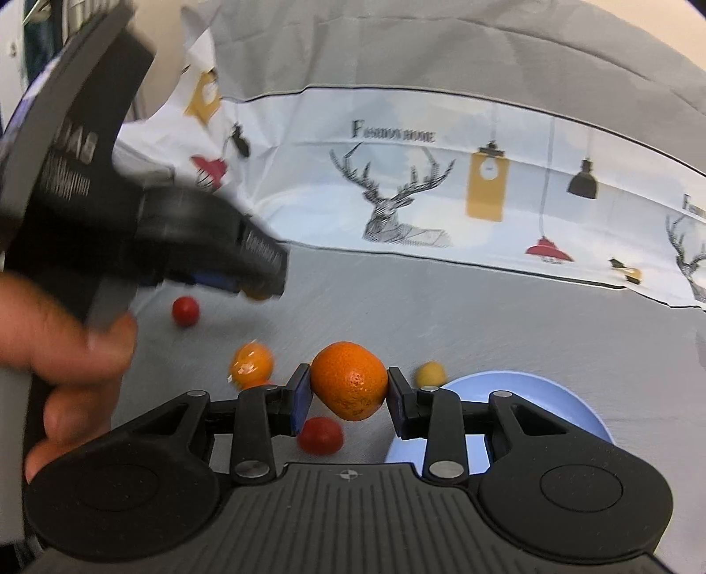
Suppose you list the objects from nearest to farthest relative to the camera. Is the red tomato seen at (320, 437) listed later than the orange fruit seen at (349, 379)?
yes
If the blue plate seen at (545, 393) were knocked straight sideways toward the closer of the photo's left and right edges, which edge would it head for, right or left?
right
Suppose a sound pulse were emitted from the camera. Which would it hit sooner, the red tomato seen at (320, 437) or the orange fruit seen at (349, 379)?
the orange fruit
